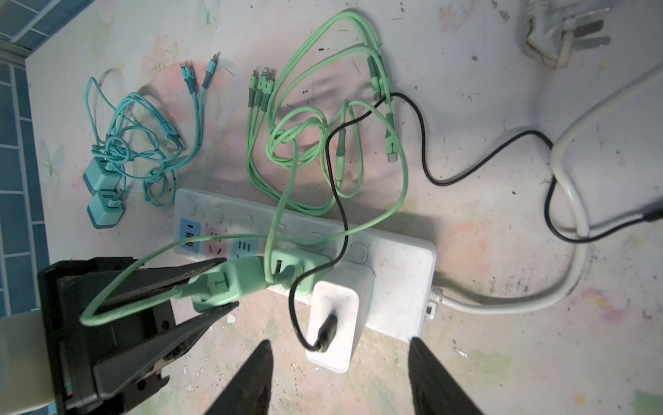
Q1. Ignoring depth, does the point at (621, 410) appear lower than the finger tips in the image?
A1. Yes.

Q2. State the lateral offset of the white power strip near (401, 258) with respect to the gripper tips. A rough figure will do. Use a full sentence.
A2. Taken left-right from the claw, the white power strip near (401, 258) is located 0.05 m to the right.

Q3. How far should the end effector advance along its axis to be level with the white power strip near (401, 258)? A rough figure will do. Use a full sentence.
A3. The axial distance from the jaws to the white power strip near (401, 258) is 0.09 m.

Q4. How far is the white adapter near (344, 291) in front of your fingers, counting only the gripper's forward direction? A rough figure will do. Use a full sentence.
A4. The fingertips would come level with the white adapter near (344, 291) after a forward move of 0.05 m.

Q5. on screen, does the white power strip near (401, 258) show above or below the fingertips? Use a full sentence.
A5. In the frame, the white power strip near (401, 258) is above the fingertips.

